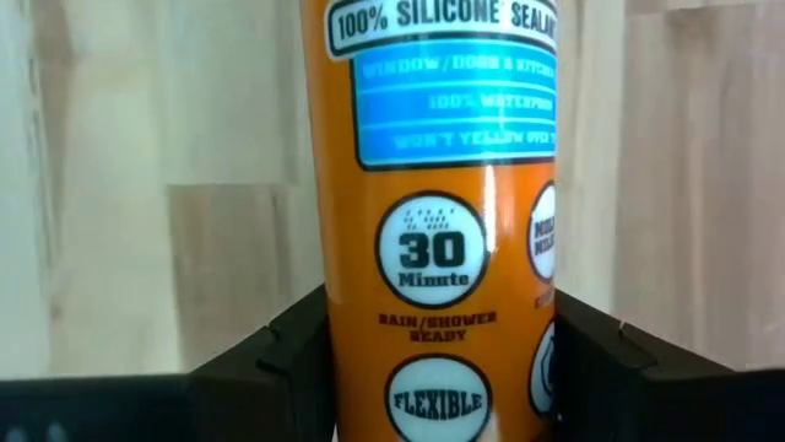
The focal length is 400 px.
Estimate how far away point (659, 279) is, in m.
0.092
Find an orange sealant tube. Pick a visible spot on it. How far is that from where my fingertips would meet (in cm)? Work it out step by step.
Where the fingertips would meet: at (437, 287), depth: about 10.9 cm
Orange sealant tube: at (432, 69), depth: about 5.7 cm
Forward = object depth - fingertip depth = 5.7 - 10.9 = -5.2 cm
Right of the fingertips: about -0.6 cm
Down from the fingertips: about -4.0 cm
Total distance = sqrt(forward^2 + right^2 + down^2) = sqrt((-5.2)^2 + (-0.6)^2 + (-4.0)^2) = 6.6 cm
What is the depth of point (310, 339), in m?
0.068
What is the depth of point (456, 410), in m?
0.063
